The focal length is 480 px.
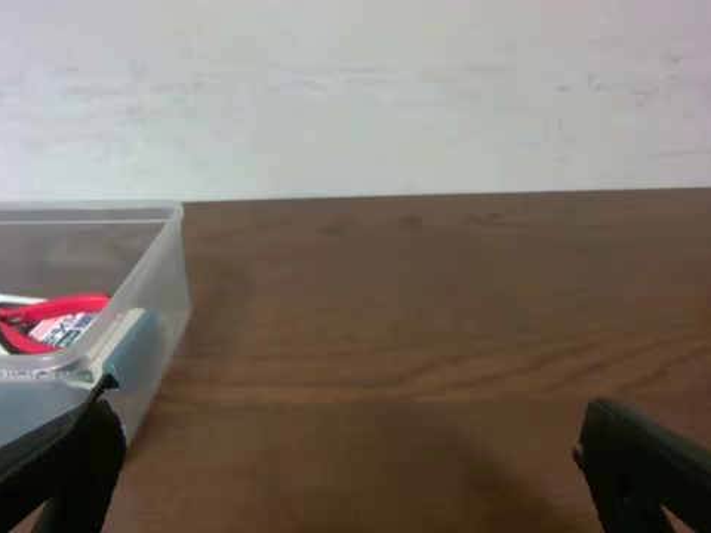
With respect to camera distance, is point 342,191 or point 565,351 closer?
point 565,351

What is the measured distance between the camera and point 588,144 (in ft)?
1.941

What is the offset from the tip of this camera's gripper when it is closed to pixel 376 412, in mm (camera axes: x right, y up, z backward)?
(16, -61, -221)

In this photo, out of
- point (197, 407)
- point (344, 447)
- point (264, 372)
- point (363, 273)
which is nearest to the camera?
point (344, 447)

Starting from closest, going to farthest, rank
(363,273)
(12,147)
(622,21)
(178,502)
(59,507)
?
(59,507), (178,502), (363,273), (622,21), (12,147)

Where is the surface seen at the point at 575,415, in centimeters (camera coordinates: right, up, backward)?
(14.2, -9.6, -31.3)

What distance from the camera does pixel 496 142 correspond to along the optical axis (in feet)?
1.921

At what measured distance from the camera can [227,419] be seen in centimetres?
31.2

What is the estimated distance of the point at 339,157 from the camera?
23.10 inches

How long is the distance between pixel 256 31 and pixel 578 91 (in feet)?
1.209

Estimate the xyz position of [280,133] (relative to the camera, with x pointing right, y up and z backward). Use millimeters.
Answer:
(-89, 157, -567)

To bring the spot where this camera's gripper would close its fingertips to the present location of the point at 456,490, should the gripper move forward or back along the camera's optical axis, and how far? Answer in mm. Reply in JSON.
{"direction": "forward", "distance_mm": 173}

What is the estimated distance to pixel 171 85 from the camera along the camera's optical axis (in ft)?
1.738

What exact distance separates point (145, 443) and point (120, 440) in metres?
0.227

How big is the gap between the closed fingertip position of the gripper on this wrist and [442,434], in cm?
22.4

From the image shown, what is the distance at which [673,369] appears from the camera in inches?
13.72

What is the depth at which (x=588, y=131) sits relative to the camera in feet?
1.910

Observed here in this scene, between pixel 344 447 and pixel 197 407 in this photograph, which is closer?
pixel 344 447

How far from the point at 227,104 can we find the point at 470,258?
1.053 feet

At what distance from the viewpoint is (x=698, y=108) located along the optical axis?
574 millimetres

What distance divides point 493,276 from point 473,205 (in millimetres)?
162

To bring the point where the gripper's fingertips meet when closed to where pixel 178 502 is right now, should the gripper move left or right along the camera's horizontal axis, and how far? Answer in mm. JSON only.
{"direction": "left", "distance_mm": 96}

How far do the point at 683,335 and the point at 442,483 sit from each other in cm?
24.6

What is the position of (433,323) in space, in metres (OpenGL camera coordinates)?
(0.064, -0.047, -0.396)

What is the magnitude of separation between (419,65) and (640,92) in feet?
0.863

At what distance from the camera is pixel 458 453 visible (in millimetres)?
289

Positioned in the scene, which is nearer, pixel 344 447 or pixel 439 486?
pixel 439 486
